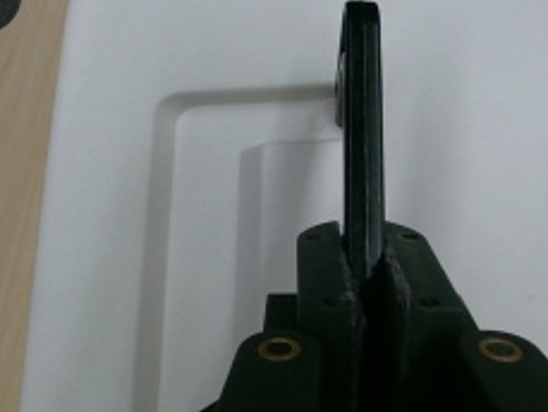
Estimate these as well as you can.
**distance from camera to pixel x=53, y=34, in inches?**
~15.5 inches

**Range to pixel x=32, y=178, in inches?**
~14.3 inches

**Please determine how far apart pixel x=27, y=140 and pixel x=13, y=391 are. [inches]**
~6.6 inches

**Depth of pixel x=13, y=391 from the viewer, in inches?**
~12.8 inches

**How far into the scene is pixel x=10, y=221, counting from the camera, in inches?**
~14.1 inches

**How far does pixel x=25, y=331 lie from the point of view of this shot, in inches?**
~13.2 inches

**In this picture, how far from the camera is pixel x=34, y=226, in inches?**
~14.0 inches

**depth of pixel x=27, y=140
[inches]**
~14.7 inches

